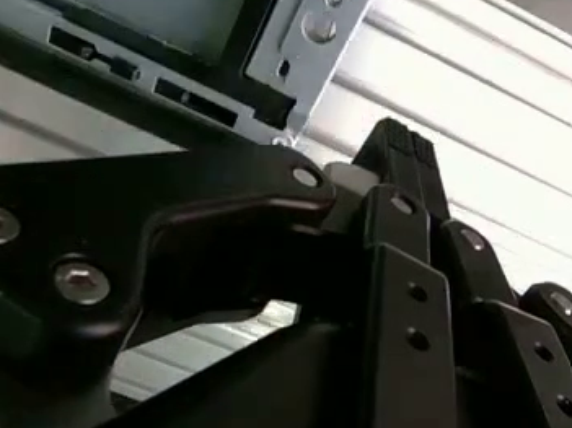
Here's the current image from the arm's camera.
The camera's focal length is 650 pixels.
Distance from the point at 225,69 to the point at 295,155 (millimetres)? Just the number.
91

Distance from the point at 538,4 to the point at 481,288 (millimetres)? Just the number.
264

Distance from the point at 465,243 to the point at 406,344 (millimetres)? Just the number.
46

